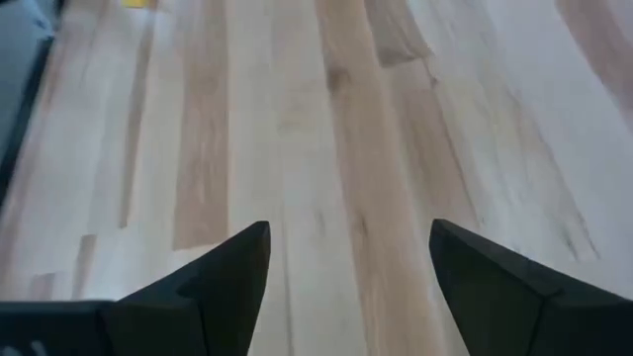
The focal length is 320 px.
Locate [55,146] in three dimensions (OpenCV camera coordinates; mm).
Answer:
(-261, -33, 313)

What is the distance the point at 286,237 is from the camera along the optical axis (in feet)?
0.71

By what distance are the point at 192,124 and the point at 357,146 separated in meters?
0.15

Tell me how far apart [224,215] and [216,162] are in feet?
0.15

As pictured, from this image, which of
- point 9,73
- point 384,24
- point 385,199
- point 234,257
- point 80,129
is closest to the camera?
point 234,257

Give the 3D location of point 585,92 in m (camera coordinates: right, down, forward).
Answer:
(0.167, -0.056, 0.202)

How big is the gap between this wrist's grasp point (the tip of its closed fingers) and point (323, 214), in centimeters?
10.8

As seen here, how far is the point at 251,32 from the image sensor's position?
0.989 ft

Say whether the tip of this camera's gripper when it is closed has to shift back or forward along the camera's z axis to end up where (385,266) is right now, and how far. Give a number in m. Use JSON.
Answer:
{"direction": "forward", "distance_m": 0.085}

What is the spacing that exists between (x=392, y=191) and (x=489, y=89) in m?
0.10

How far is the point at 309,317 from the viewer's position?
0.19 meters

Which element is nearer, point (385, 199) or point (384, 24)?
point (385, 199)

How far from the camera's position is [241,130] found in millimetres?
261

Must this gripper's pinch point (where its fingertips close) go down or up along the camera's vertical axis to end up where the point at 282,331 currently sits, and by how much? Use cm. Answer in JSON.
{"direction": "down", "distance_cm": 7.4}

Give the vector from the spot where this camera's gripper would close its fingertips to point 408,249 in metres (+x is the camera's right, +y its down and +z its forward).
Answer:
(0.043, 0.024, 0.085)

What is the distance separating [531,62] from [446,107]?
6.5 centimetres

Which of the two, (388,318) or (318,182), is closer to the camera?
(388,318)

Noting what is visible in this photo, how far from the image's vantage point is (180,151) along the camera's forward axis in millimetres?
269

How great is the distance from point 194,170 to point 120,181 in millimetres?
73

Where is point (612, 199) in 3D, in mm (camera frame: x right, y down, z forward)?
(162, 11, 177)

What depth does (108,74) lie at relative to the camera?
1.093 ft

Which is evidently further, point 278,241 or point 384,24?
point 384,24

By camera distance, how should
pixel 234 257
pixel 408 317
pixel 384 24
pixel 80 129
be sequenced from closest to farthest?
pixel 234 257 → pixel 408 317 → pixel 384 24 → pixel 80 129

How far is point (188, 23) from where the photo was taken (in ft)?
1.08

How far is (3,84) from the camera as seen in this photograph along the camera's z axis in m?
0.37

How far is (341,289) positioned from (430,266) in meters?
0.06

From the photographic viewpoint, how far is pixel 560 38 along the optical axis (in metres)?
0.22
